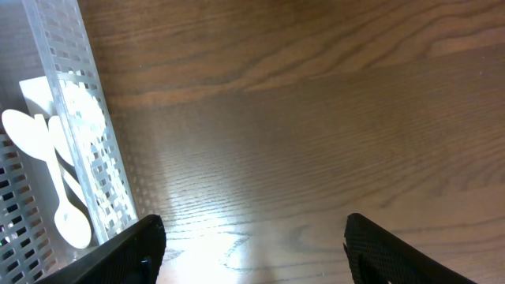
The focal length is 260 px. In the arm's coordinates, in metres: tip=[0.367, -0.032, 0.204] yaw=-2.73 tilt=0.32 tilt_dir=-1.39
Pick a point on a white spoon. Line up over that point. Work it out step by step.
White spoon: at (27, 131)
Where the gripper would land: (237, 147)
Offset right in the image ≈ -0.226 m
Offset up in the image ≈ 0.021 m
Image right, in the arm's axes = (cos(yaw), sin(yaw)) = (cos(-2.73), sin(-2.73)) = (-0.916, -0.400)
Image up, in the arm's axes = (-sin(yaw), cos(yaw)) = (0.400, -0.916)
Move = offset right × image right + offset up × image up = -0.226 × (-0.916, -0.400) + 0.021 × (0.400, -0.916) = (0.215, 0.071) m
Target = tip + move = (0.367, -0.032) + (0.215, 0.071) = (0.582, 0.039) m
Distance to move = √(0.215² + 0.071²) = 0.226 m
Lined up before moving (within 0.02 m)? 0.226 ≥ 0.02, so no
